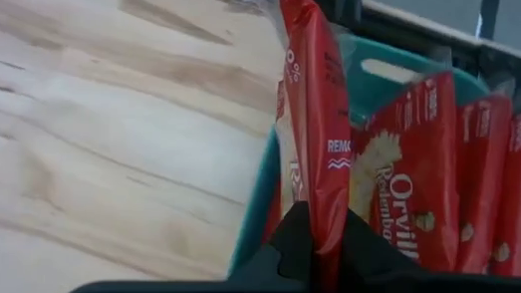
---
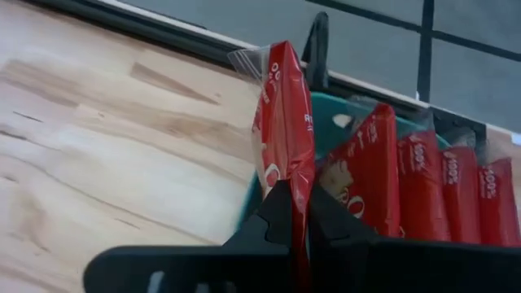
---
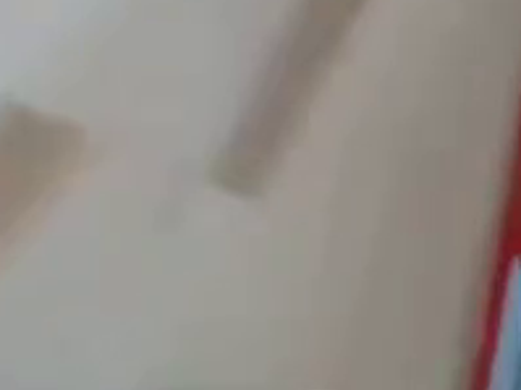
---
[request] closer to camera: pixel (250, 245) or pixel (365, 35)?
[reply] Pixel (250, 245).
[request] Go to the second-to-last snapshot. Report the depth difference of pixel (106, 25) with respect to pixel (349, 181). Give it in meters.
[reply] 0.166 metres.
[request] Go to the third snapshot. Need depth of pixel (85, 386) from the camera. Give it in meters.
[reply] 0.128 metres.
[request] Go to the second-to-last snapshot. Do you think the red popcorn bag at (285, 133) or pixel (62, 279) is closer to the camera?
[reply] The red popcorn bag at (285, 133).
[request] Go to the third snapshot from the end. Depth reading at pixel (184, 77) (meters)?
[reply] 0.283 metres.
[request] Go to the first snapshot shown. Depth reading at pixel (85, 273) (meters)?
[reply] 0.242 metres.
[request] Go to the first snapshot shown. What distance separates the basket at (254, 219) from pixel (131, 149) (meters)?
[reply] 0.120 metres.
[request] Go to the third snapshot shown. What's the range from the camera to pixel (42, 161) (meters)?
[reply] 0.150 metres.
